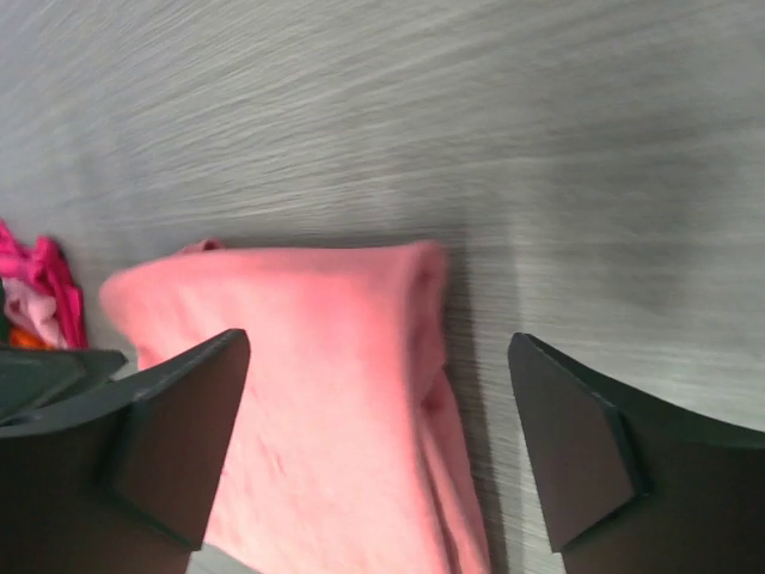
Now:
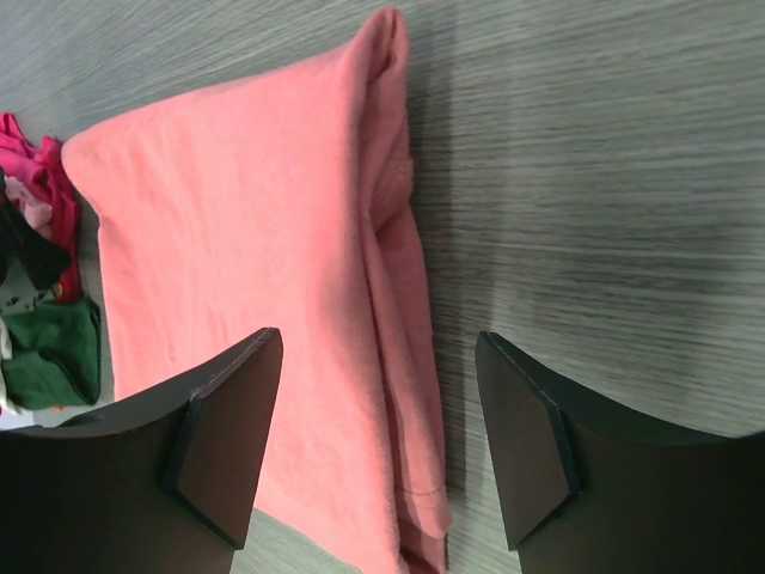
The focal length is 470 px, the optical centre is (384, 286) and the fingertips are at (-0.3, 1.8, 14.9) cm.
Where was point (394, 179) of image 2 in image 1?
[436, 364]
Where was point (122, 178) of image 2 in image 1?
[163, 320]
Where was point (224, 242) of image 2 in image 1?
[274, 391]
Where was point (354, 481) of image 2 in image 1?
out of view
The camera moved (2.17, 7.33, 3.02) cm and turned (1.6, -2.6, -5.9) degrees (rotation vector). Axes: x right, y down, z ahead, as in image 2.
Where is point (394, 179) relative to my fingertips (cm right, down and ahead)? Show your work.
Same point in image 1: (436, 364)
Lens distortion: small
Without the rotation = (436, 364) rotated by (-1.6, 2.6, 5.9) degrees = (449, 384)
Shift in y = 384 - 179 = 205 px
Pixels from centre = 384 - 286 = 98 px
Depth = (focal length * move down - pixels from centre * move ahead) / shift = (470 * 7.33 - 98 * 3.02) / 205 = (3445.1 - 295.96) / 205 = 3149.14 / 205 = 15.4 cm
Right of the camera = (x - centre x) * depth / focal length = (394 - 384) * 15.4 / 470 = 0.3 cm
Down from the camera = (y - centre y) * depth / focal length = (179 - 286) * 15.4 / 470 = -3.5 cm
From the fingertips = (right, down, depth) - fingertips = (0.3, -3.5, 15.4) - (-0.3, 1.8, 14.9) = (0.6, -5.3, 0.5) cm
Between the fingers? no
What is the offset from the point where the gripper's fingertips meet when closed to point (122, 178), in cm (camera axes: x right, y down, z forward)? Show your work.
Same point in image 1: (163, 320)
Lens distortion: small
Without the rotation = (163, 320) rotated by (-1.6, 2.6, 5.9) degrees = (185, 311)
Shift in y = 311 - 178 = 133 px
Pixels from centre = 311 - 286 = 25 px
Depth = (focal length * move down - pixels from centre * move ahead) / shift = (470 * 7.33 - 25 * 3.02) / 133 = (3445.1 - 75.5) / 133 = 3369.6 / 133 = 25.3 cm
Right of the camera ~ -14.3 cm
Down from the camera ~ -5.9 cm
From the fingertips = (right, down, depth) - fingertips = (-14.3, -5.9, 25.3) - (-0.3, 1.8, 14.9) = (-14.0, -7.7, 10.4) cm
Between the fingers? no
